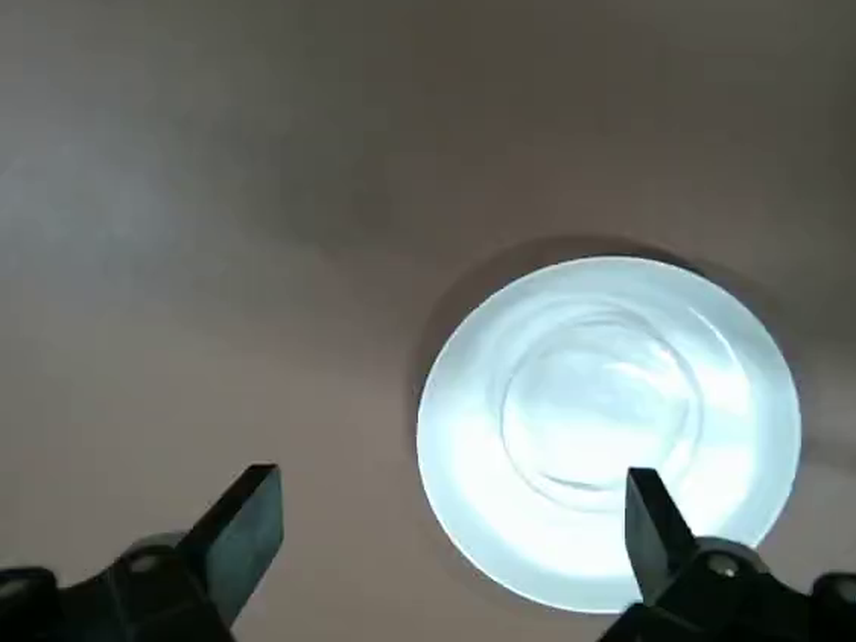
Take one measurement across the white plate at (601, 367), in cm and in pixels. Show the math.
True size ≈ 18.8 cm
Edges: (433, 511), (775, 344)
Size in pixels = sqrt((775 - 433)^2 + (511 - 344)^2) = 381 px
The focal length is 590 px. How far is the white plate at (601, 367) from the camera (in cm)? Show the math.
Depth = focal length * true size / size in pixels = 590 * 18.8 / 381 = 29.1 cm
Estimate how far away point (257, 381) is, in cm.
31.4
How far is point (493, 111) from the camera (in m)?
0.284
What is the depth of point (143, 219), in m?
0.301
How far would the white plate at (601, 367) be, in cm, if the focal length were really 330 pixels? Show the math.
Depth = focal length * true size / size in pixels = 330 * 18.8 / 381 = 16.3 cm
